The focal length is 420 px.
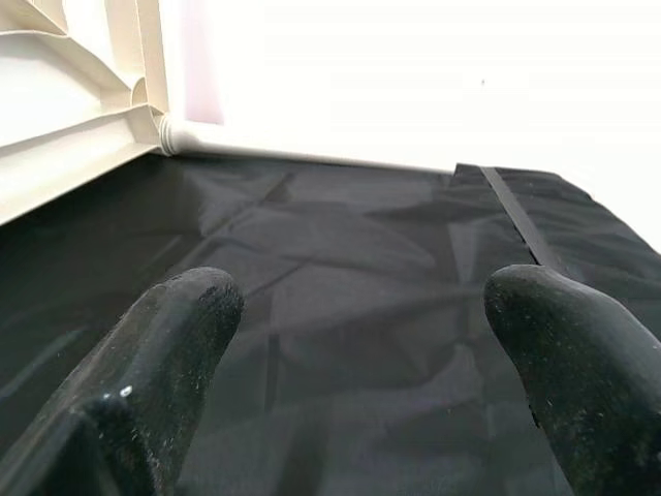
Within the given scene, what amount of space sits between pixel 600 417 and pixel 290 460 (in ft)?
0.449

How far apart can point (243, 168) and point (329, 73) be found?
182 mm

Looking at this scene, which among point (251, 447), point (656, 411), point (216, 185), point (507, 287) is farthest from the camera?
point (216, 185)

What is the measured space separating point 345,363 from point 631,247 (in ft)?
0.843

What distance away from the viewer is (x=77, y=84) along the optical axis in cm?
36.9

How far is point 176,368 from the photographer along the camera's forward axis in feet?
0.223

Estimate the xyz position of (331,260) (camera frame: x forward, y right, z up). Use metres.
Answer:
(0.307, 0.000, -0.016)

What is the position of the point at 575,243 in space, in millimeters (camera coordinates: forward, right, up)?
(332, 196, -3)

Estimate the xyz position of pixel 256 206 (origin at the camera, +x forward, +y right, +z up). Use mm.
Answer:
(395, -70, 31)

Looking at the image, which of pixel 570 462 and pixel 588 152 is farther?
pixel 588 152

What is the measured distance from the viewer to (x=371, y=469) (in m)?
0.165

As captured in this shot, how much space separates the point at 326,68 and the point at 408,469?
490mm

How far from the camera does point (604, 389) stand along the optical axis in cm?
6.2

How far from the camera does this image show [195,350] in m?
0.075

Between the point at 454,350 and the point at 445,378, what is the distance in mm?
21

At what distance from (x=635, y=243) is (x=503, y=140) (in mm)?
251

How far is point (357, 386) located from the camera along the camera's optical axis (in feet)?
0.661

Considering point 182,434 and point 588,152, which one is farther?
point 588,152

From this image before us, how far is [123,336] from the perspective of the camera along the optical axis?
6.6 centimetres

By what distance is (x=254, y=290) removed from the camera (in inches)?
10.79

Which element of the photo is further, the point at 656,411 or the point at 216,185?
the point at 216,185

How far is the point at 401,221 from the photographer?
1.212ft

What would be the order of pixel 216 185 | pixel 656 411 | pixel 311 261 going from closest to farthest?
1. pixel 656 411
2. pixel 311 261
3. pixel 216 185
